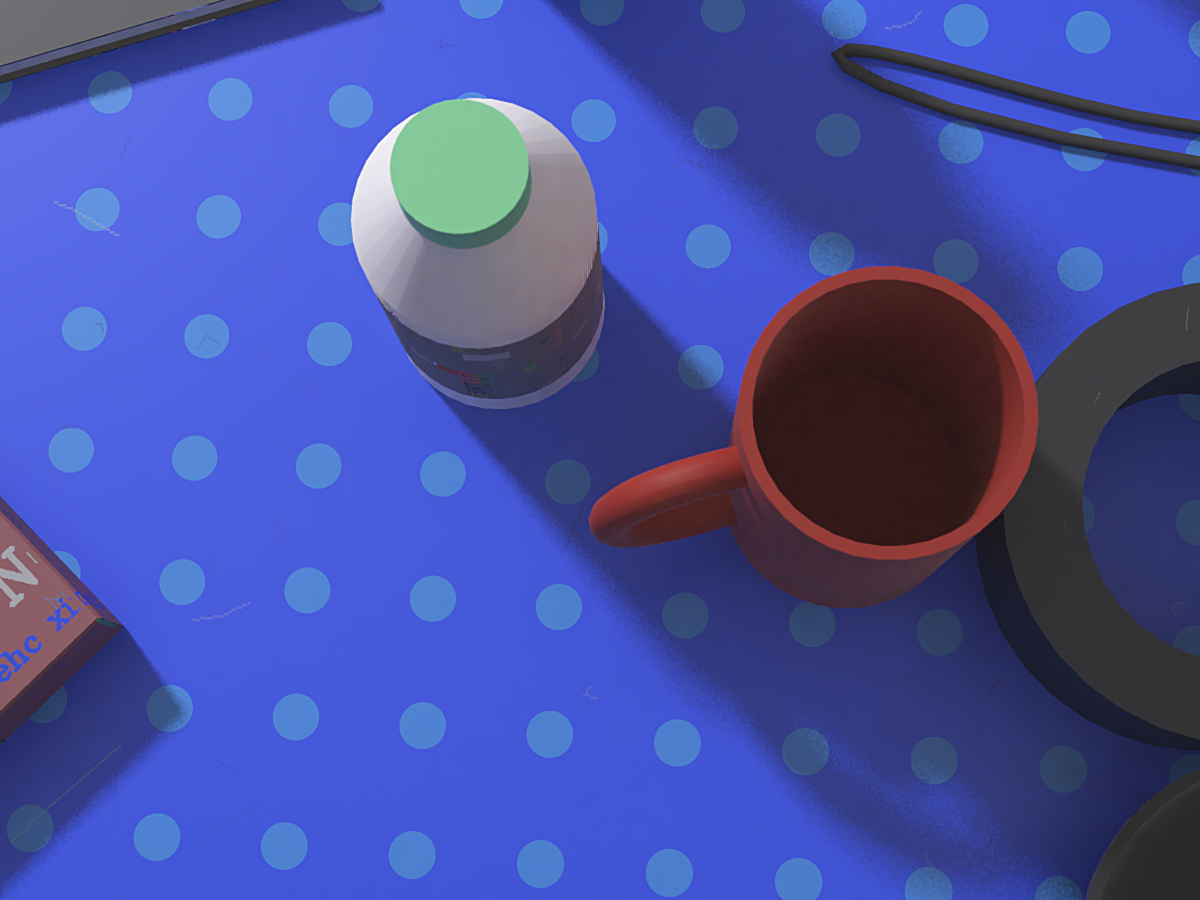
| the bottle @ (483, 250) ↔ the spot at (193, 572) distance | 15.5 cm. |
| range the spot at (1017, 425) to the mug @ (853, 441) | 10.2 cm. |
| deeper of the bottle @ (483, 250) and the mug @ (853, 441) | The mug. |
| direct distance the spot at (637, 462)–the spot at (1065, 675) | 12.7 cm. |
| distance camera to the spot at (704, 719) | 58.7 cm. |
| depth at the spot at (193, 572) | 59.7 cm. |
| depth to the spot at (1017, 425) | 49.6 cm. |
